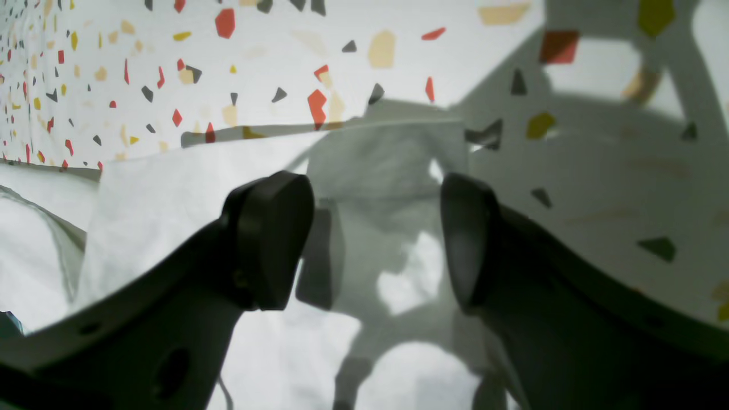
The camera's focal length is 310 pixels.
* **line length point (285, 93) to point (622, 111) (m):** 0.12
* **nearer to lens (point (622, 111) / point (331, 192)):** point (622, 111)
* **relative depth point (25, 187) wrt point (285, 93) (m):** 0.13
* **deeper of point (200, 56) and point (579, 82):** point (200, 56)
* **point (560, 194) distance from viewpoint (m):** 0.10
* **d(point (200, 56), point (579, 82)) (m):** 0.17
